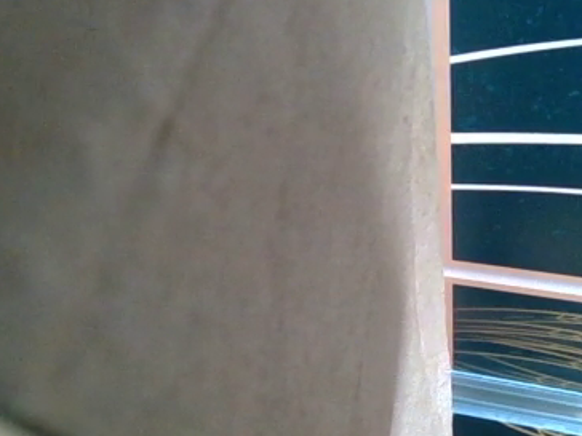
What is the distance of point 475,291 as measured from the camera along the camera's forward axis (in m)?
0.62

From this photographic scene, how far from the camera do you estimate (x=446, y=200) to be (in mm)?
524

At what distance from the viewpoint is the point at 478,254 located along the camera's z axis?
572mm

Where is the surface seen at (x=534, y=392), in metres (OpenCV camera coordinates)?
(0.305, 0.218, 0.752)

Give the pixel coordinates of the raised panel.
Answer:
[131, 178]

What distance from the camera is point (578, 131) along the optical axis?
0.42 metres

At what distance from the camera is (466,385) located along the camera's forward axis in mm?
778

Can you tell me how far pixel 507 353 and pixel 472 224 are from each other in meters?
0.25

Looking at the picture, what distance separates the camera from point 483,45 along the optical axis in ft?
1.29

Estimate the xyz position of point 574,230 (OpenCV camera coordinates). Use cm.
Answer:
(23.5, 1.0, 50.5)

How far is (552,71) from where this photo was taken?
393 millimetres

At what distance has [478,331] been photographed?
2.247 ft
